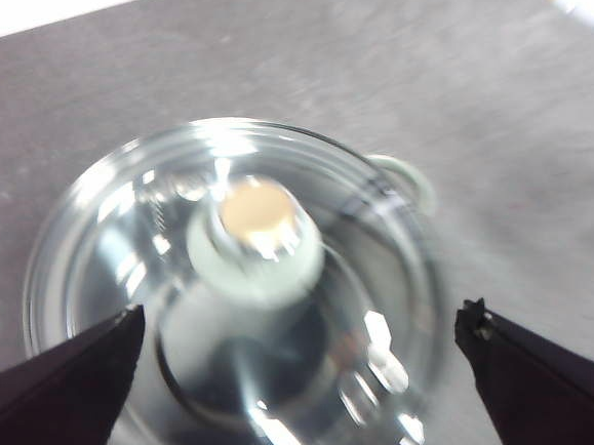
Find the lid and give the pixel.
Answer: (235, 286)
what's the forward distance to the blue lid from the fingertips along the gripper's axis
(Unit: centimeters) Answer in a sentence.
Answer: I can't tell, because I don't see any blue lid.
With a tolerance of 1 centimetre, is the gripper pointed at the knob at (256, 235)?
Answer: no
